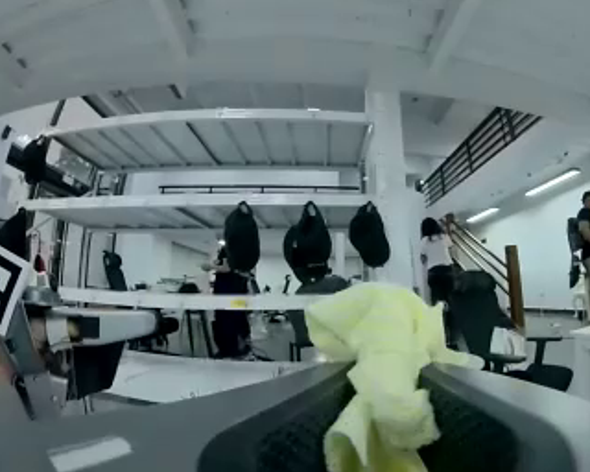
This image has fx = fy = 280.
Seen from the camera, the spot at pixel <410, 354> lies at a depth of 0.3 feet.
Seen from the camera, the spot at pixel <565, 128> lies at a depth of 7.5 feet.
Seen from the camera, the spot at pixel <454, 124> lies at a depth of 13.1 feet.
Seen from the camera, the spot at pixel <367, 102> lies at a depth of 6.4 feet.
